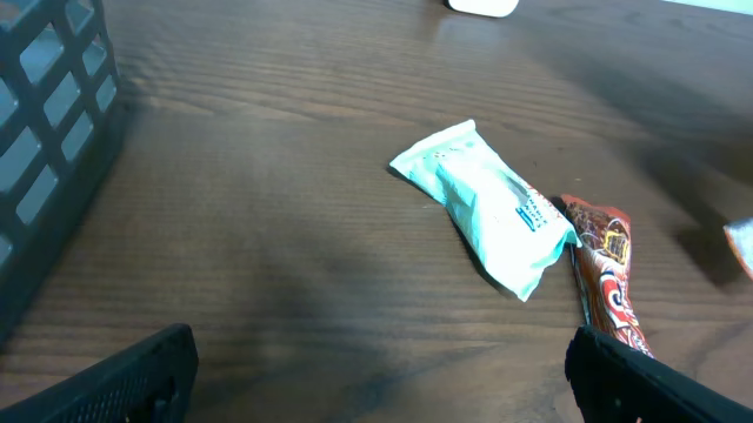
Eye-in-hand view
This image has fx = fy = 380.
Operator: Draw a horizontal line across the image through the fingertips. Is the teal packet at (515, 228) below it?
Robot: No.
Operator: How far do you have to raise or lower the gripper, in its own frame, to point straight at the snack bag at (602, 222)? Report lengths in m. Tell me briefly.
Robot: Go 0.046 m down.
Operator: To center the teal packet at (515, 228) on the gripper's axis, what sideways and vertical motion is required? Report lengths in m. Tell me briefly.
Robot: Move the gripper 0.083 m right and 0.037 m down.
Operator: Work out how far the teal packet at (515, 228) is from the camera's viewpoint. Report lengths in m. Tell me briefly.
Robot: Somewhere near 0.229 m.
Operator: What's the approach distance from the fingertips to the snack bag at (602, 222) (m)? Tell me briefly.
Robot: 0.155 m more.
